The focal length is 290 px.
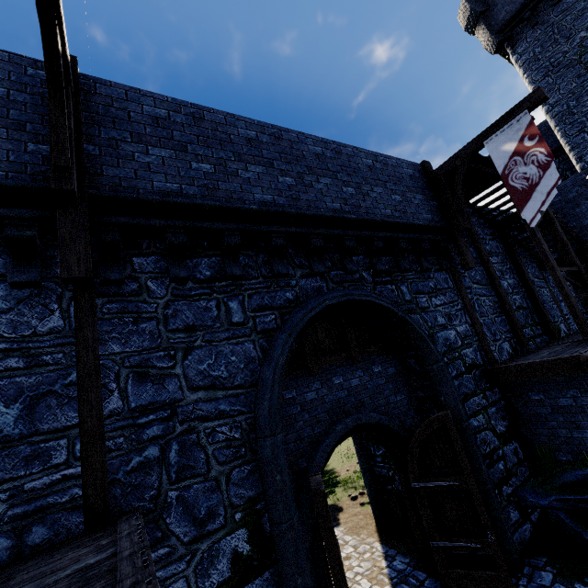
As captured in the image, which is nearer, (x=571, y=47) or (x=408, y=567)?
(x=408, y=567)

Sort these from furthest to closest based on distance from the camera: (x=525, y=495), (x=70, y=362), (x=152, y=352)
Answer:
(x=525, y=495) → (x=152, y=352) → (x=70, y=362)

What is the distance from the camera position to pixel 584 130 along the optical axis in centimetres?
1402

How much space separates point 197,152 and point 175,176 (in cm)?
84

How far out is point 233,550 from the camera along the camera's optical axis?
13.6ft

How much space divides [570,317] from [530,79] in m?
12.8

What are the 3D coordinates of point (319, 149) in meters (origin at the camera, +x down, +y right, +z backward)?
(-3.77, 0.66, -7.66)

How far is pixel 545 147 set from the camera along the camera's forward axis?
716 cm

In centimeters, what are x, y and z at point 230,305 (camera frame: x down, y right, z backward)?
(21, -118, -545)

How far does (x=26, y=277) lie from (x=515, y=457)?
11.2 meters

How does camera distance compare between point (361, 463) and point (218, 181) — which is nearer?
point (218, 181)

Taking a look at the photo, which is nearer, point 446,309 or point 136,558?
point 136,558

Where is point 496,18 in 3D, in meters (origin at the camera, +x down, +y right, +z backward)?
(-15.33, 11.28, -16.38)

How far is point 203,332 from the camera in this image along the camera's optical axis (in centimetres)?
504

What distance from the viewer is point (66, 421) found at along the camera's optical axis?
12.4ft

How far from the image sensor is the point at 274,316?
19.1 feet

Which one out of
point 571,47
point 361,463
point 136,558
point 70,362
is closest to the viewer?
point 136,558

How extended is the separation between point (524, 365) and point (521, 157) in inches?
210

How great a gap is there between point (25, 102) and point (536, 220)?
10636 millimetres

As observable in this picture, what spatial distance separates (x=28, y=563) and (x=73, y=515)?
20.7 inches

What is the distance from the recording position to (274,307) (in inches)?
232

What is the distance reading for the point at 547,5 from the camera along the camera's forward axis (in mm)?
14844

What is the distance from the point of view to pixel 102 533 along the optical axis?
329cm
